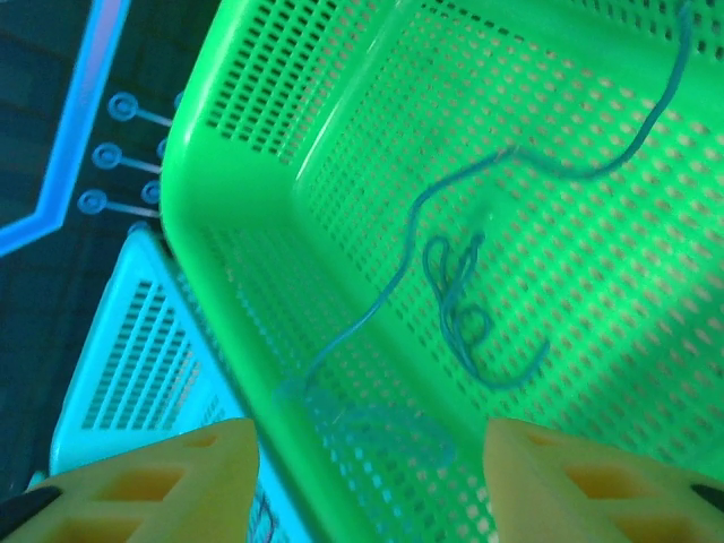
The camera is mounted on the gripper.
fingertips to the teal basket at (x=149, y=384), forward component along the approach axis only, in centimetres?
About 23.6 cm.

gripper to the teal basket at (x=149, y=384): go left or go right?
Left.

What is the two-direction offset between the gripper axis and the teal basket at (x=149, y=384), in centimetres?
Left by 19.1 cm; down by 18.5 cm.

